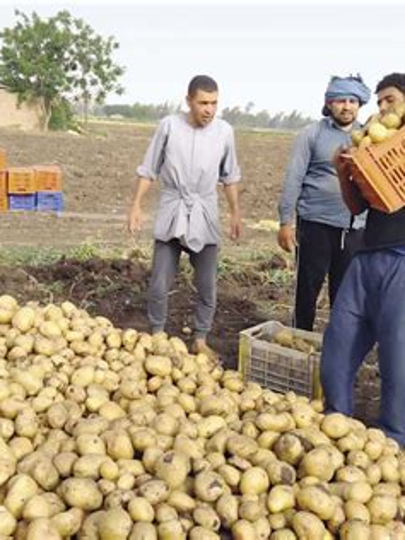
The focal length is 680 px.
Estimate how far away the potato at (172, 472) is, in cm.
254.5
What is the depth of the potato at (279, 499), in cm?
249.6
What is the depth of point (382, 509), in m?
2.55
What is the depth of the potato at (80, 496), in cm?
242.0
